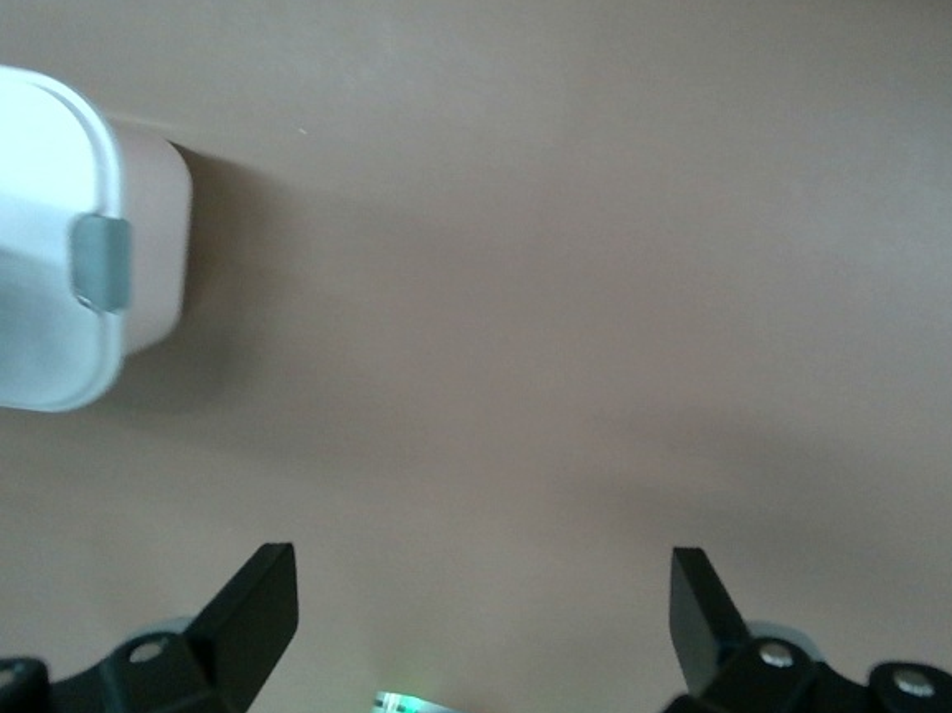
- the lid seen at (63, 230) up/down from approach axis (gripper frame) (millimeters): up by 97
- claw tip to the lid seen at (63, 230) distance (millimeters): 435
